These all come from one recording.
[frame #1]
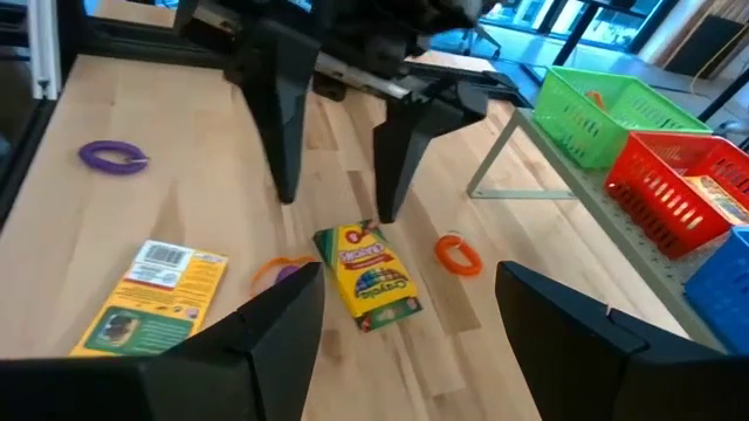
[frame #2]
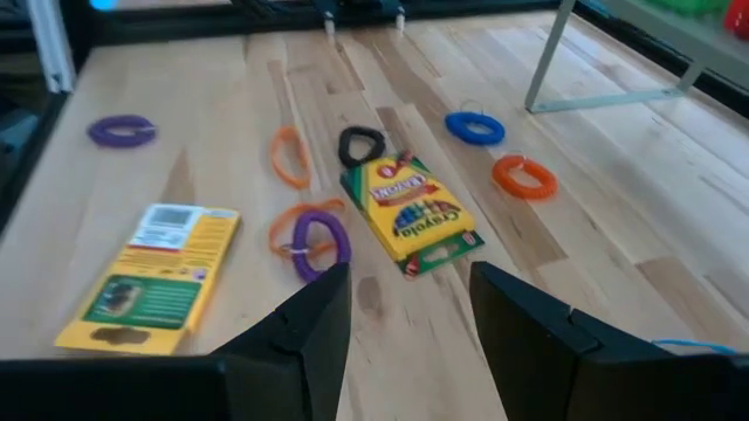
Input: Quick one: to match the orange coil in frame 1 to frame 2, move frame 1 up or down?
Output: Up.
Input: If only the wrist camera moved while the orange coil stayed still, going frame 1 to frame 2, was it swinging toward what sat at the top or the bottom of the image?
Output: The bottom.
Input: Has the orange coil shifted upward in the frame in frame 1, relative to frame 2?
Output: No.
